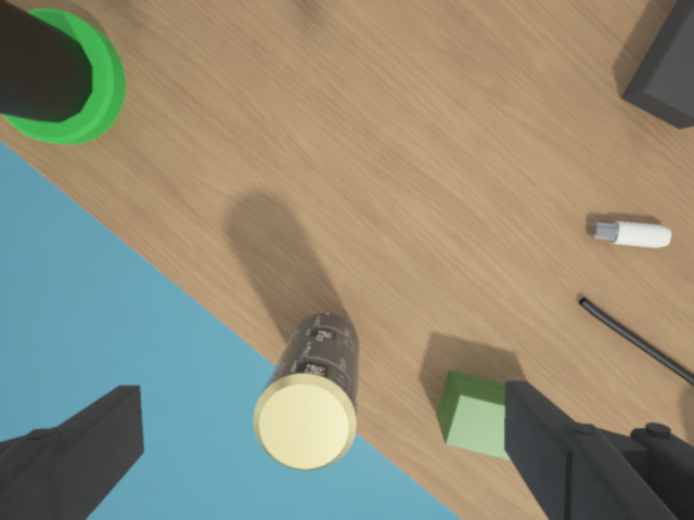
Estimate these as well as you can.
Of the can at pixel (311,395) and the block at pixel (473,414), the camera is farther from the block.
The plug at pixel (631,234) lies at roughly 34.8 cm from the camera.
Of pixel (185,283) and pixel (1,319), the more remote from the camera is pixel (1,319).
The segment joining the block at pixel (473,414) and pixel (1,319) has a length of 149.6 cm.
